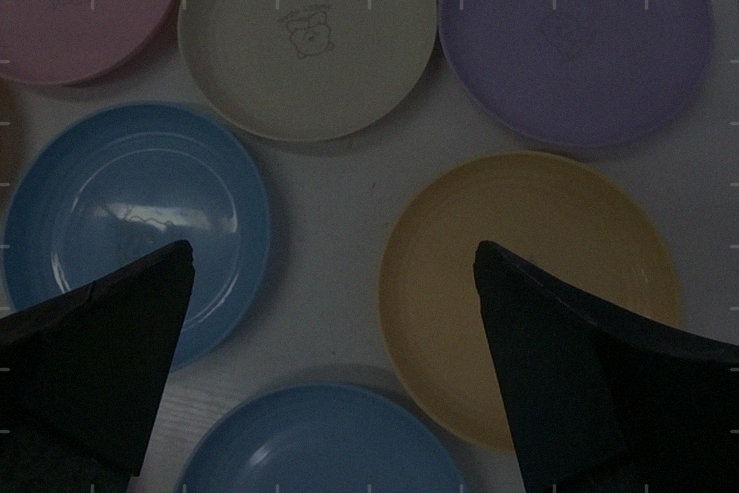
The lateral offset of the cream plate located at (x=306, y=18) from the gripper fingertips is 3.0 centimeters left.
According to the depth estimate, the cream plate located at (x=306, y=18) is 39.4 centimeters from the camera.
